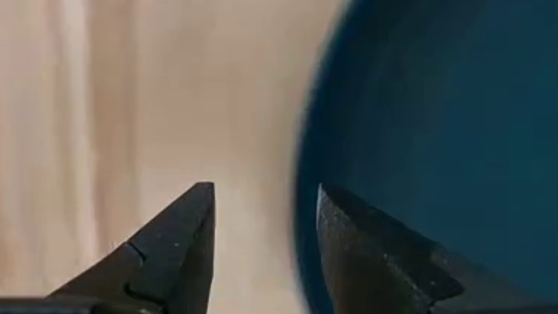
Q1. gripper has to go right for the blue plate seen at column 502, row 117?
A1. yep

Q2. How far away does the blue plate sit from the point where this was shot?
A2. 153 mm

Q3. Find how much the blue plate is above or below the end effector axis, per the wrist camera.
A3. up: 5 mm

